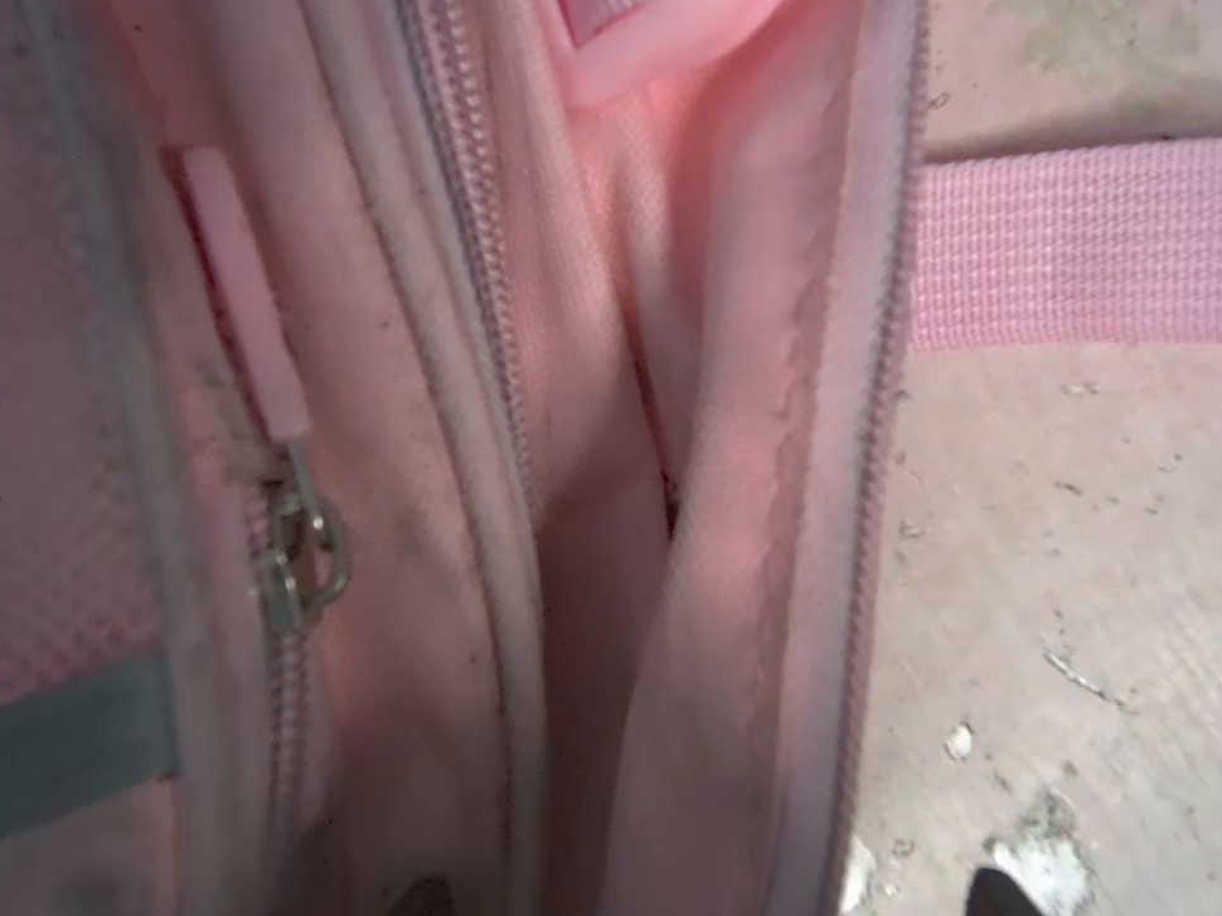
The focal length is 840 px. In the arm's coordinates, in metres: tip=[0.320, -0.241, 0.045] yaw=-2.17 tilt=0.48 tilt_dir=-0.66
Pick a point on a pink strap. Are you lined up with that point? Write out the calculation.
Pink strap: pixel (1204, 266)
Spot straight below the gripper: (690, 778)
Error right in the picture ≈ 0.076 m
Error up in the picture ≈ 0.073 m
Picture right, in the arm's axes = (cos(yaw), sin(yaw)) = (cos(-2.17), sin(-2.17)) = (-0.564, -0.826)
Picture up, in the arm's axes = (-sin(yaw), cos(yaw)) = (0.826, -0.564)
Move = error right × picture right + error up × picture up = 0.076 × (-0.564, -0.826) + 0.073 × (0.826, -0.564) = (0.017, -0.104) m
Goal = tip + move = (0.320, -0.241) + (0.017, -0.104) = (0.337, -0.345) m
Length of the move = √(0.017² + (-0.104)²) = 0.105 m
Lined up (within 0.02 m)? 0.105 ≥ 0.02, so no
